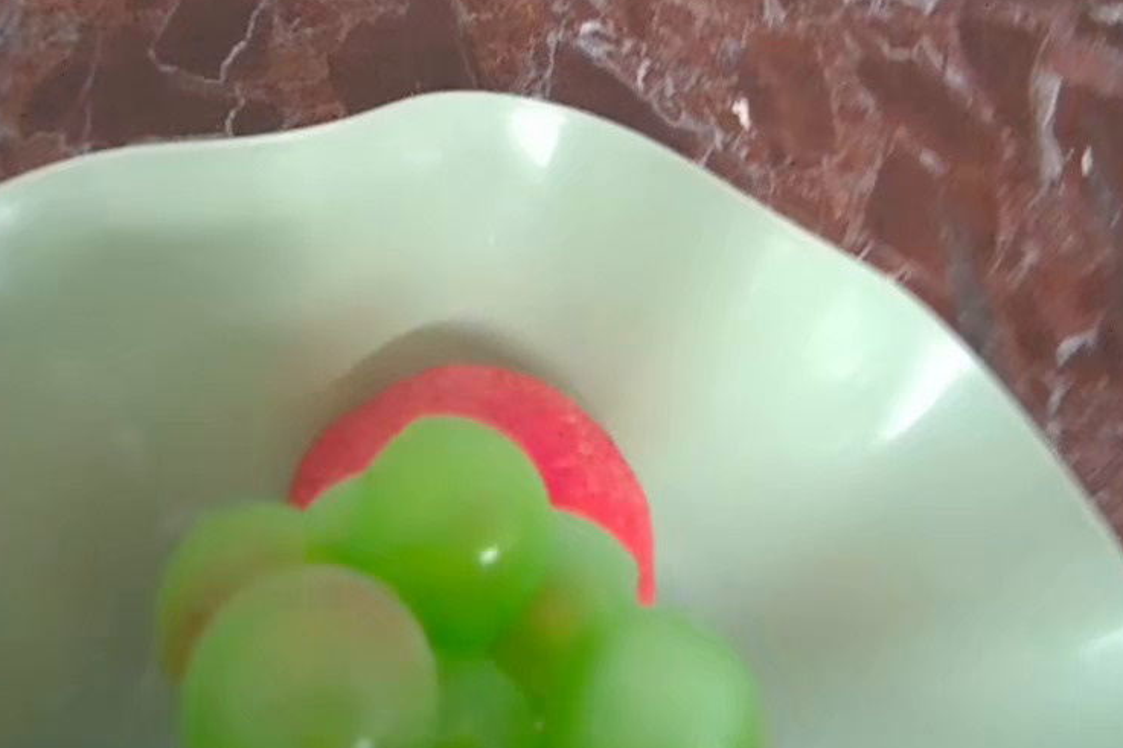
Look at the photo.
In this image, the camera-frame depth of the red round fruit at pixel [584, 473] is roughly 14.6 cm.
